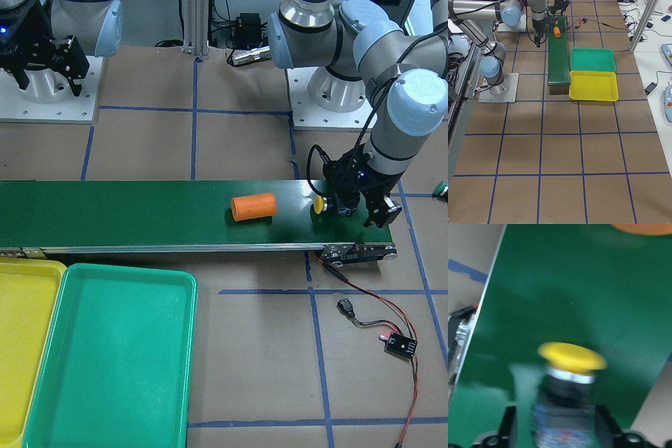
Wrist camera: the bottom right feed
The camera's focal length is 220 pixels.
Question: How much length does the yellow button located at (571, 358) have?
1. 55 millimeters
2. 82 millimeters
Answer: 1.

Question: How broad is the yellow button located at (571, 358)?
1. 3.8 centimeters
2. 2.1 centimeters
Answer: 2.

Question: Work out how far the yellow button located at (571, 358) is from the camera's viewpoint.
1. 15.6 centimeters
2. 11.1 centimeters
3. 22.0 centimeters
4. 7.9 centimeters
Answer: 1.

